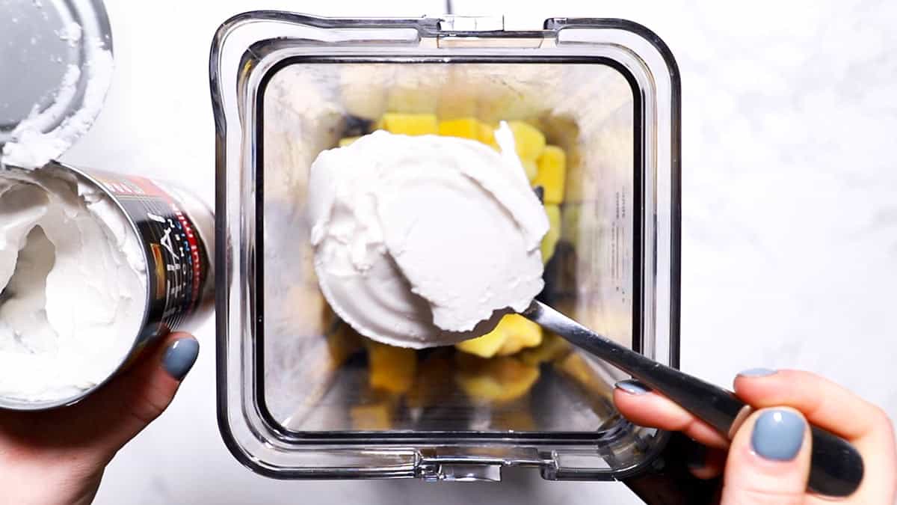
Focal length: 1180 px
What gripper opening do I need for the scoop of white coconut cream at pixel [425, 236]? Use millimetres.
83 mm

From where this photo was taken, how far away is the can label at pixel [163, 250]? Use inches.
15.2 in

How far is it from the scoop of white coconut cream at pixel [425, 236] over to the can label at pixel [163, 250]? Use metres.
0.090 m

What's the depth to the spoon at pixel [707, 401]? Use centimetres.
40.0 cm

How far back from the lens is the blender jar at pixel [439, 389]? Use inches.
18.3 in

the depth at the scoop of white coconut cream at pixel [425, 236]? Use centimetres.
41.5 cm

